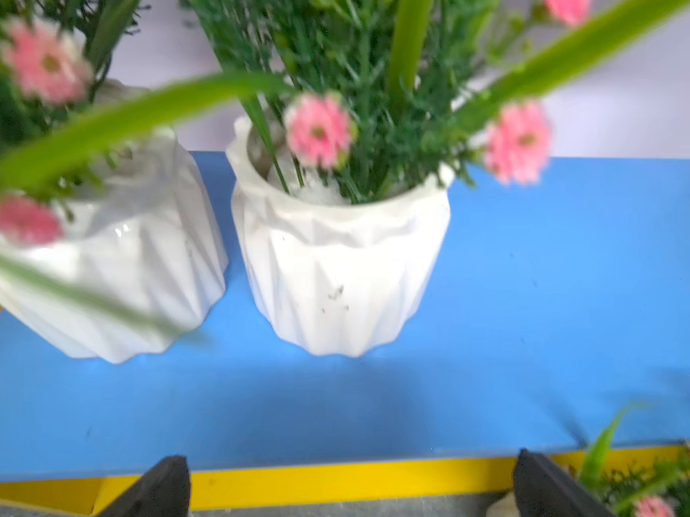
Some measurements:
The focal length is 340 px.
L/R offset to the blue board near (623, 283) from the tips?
6.5 in to the right
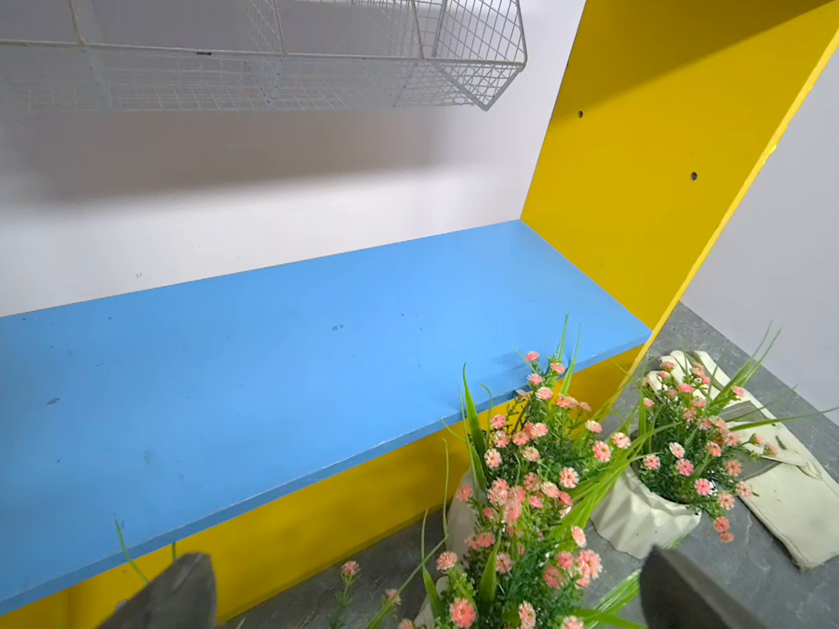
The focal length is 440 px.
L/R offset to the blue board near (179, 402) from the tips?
6.2 in to the left
